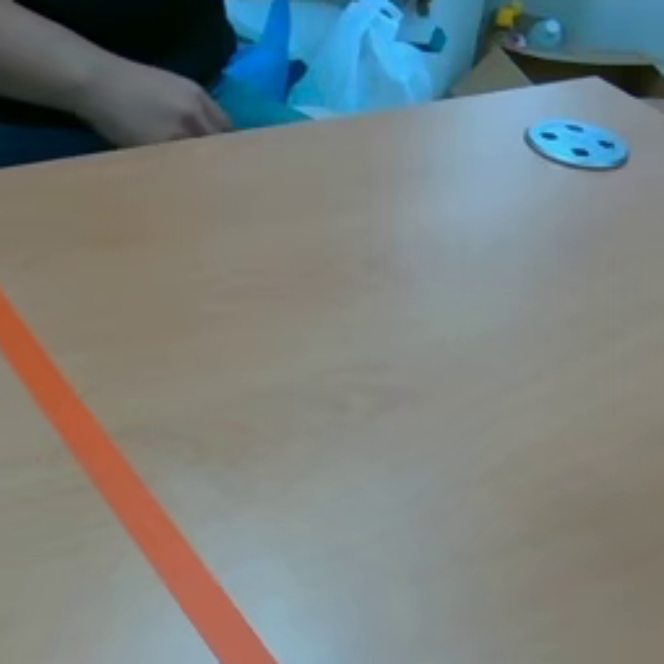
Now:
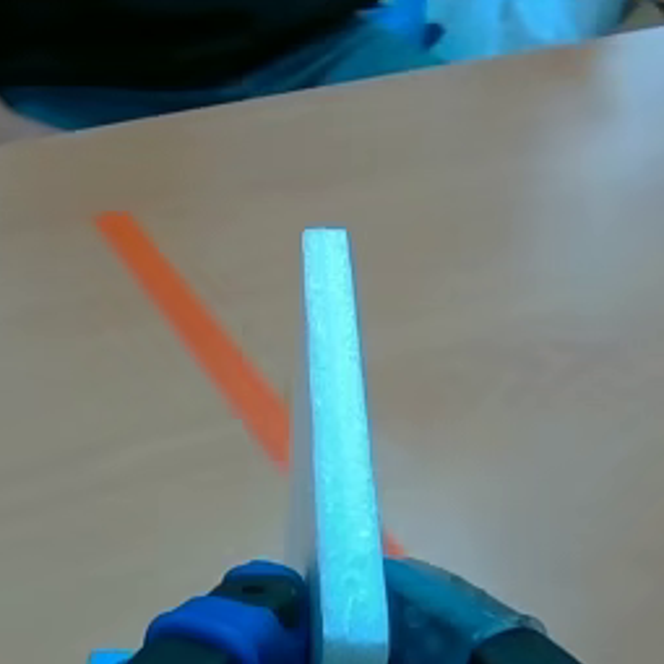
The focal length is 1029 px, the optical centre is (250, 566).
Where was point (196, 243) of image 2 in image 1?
[45, 291]
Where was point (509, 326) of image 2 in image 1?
[323, 372]
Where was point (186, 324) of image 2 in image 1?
[33, 367]
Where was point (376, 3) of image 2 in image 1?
[230, 54]
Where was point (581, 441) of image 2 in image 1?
[379, 476]
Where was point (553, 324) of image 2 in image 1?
[361, 370]
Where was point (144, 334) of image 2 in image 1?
out of view
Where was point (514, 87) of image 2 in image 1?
[343, 148]
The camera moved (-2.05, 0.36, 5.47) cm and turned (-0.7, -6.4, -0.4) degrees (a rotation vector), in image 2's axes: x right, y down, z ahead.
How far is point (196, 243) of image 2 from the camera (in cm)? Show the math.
Match in image 1: (45, 291)
Lens distortion: small
With the camera's turn undone = (45, 291) rotated by (0.7, 6.4, 0.4) degrees = (164, 281)
Shift in y = 281 - 243 = 38 px
Pixels from centre = 281 - 566 = -285 px
Depth = (focal length * move down - pixels from centre * move ahead) / shift = (1029 * 0.36 - (-285) * 5.47) / 38 = (370.44 - (-1558.95)) / 38 = 1929.39 / 38 = 50.8 cm
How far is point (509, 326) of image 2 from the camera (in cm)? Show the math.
Match in image 1: (323, 372)
Lens distortion: small
With the camera's turn undone = (323, 372) rotated by (0.7, 6.4, 0.4) degrees = (442, 357)
Shift in x = 442 - 509 = -67 px
Pixels from centre = 442 - 250 = 192 px
Depth = (focal length * move right - pixels from centre * move ahead) / shift = (1029 * (-2.05) - 192 * 5.47) / (-67) = (-2109.45 - 1050.24) / (-67) = -3159.69 / (-67) = 47.2 cm
